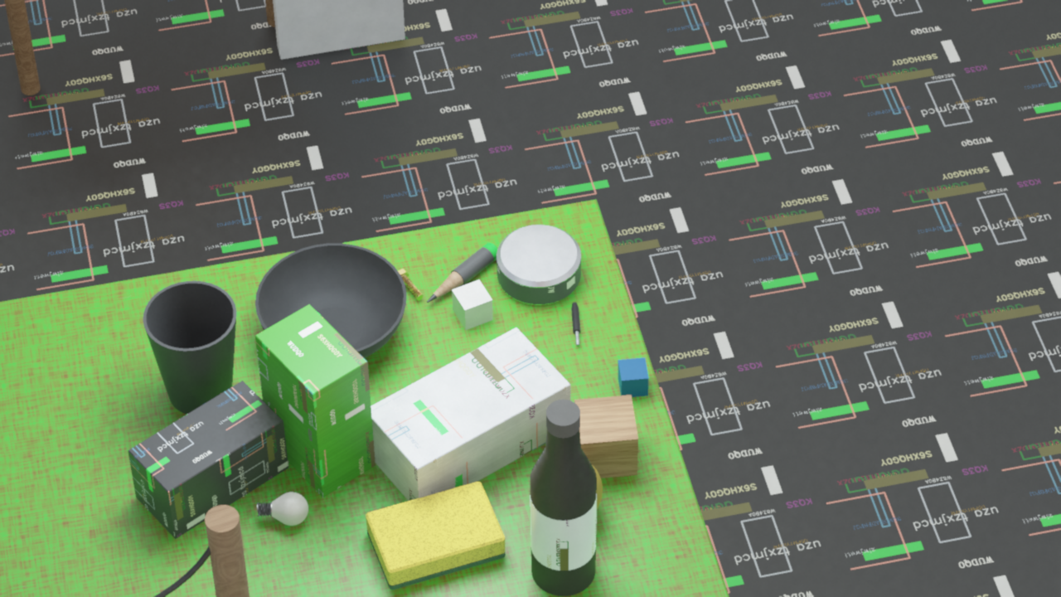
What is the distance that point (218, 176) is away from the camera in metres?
4.360

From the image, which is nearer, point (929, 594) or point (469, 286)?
point (469, 286)

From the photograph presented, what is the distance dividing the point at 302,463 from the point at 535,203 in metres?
1.456

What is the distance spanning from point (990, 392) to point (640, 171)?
2.026 ft

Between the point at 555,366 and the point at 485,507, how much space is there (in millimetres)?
211

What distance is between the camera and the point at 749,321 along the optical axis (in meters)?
4.169

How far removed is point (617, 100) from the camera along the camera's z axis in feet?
14.614

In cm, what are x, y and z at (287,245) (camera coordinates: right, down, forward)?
(-34.0, -7.5, 427.0)

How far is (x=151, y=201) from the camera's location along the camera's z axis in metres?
4.329

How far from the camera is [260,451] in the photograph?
288.7cm

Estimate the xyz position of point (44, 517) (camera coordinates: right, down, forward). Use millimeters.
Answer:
(-461, 208, 2899)

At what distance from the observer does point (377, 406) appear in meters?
2.898

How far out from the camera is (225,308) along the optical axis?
2947mm

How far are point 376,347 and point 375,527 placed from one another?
8.37 inches

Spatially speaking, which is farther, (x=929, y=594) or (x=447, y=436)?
(x=929, y=594)

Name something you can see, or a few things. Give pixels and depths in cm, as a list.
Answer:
- box (317, 399): 280.6 cm
- bowl (336, 293): 307.5 cm

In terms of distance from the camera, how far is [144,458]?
2853 millimetres
